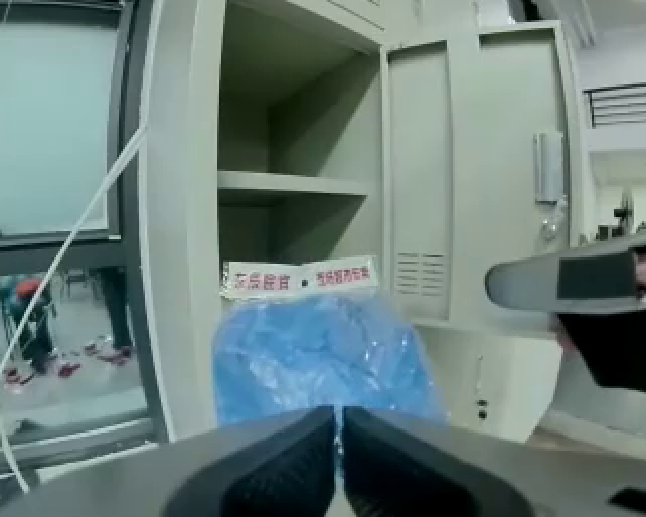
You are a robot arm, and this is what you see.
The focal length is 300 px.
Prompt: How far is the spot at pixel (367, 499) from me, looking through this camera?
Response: 0.089m

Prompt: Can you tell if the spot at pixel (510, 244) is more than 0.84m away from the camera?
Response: no

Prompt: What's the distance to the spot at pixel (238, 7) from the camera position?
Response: 0.299m

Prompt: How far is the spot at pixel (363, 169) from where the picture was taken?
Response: 0.491m

